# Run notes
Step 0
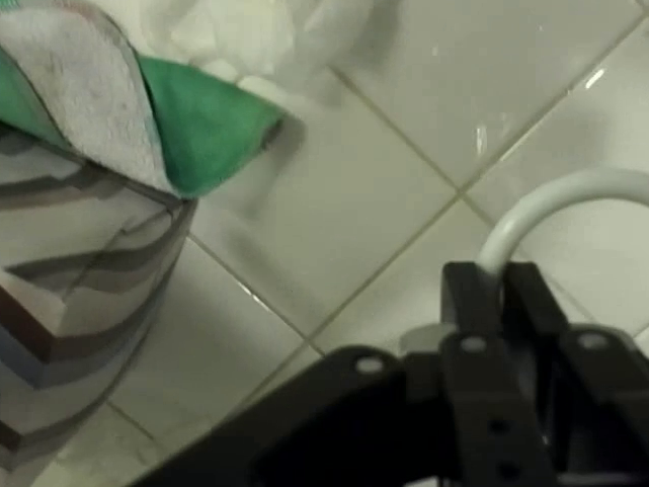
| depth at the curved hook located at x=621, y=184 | 162 millimeters |
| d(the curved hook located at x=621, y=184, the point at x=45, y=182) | 231 millimeters |
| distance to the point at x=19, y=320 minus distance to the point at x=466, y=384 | 139 millimeters |
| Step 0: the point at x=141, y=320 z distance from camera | 361 millimeters |
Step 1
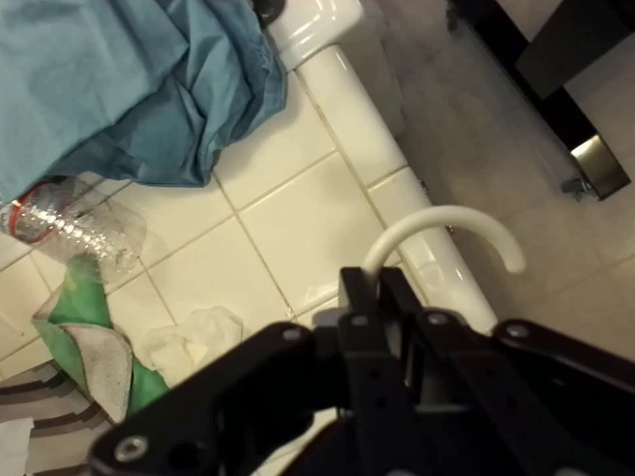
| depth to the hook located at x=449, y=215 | 174 millimeters |
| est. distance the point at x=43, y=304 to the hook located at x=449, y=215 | 469 millimeters |
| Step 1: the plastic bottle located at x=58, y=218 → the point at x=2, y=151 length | 73 millimeters |
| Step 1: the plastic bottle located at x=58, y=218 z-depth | 435 millimeters |
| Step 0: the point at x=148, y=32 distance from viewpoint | 339 millimeters |
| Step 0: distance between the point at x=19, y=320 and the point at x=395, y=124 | 179 millimeters |
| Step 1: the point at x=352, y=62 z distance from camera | 440 millimeters |
